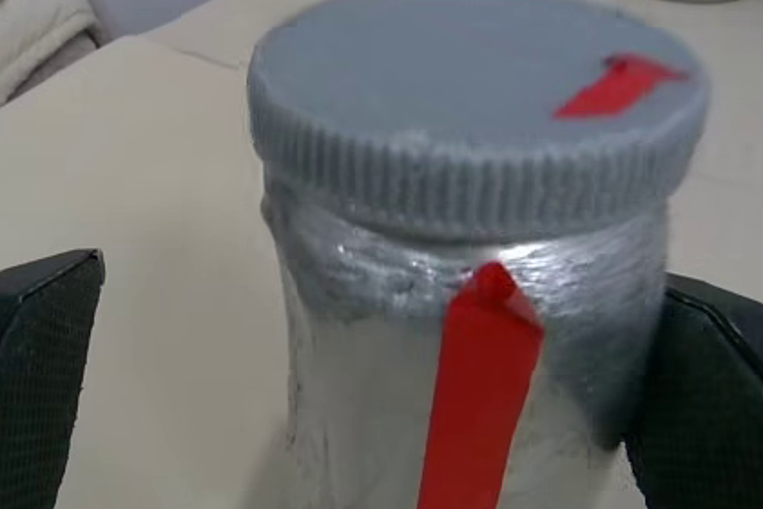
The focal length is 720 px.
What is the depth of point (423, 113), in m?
0.065
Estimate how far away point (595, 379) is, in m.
0.077
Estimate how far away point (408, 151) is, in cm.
6.1
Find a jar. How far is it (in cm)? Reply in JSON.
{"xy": [470, 341], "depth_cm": 6.9}
